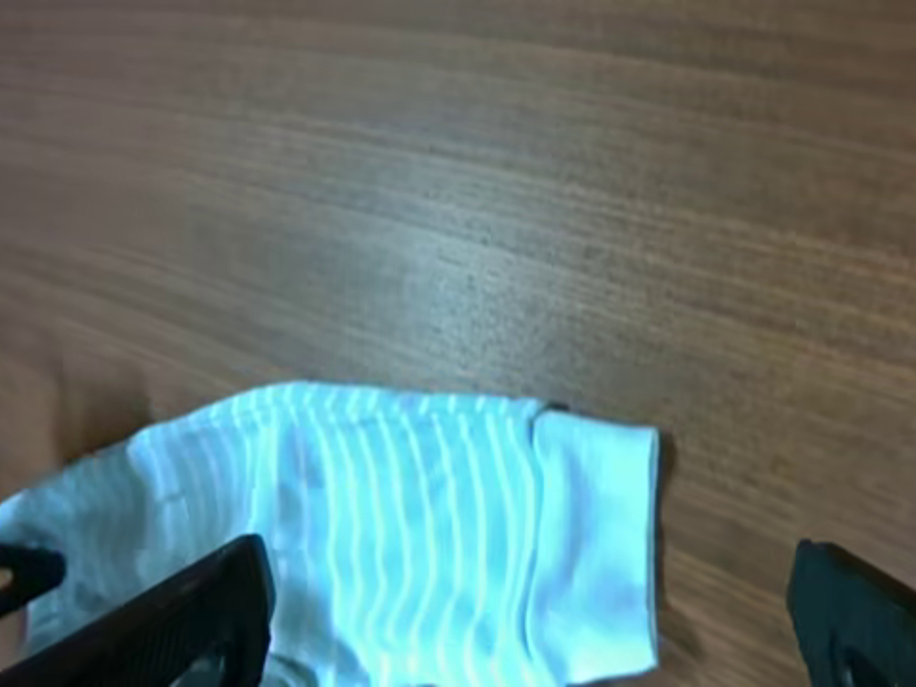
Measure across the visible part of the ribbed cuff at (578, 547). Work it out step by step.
Real size: about 3.3 cm
Edges: (539, 547), (652, 548)
Size in pixels = sqrt((652 - 539)^2 + (548 - 547)^2) = 113 px
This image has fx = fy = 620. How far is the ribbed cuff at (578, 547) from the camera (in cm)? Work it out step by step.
Depth = focal length * real size / size in pixels = 620 * 3.3 / 113 = 18.1 cm
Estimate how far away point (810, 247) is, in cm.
16.4
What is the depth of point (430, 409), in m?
0.203
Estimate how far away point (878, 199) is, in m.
0.159
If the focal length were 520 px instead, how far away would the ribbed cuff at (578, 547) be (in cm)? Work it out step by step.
Depth = focal length * real size / size in pixels = 520 * 3.3 / 113 = 15.2 cm
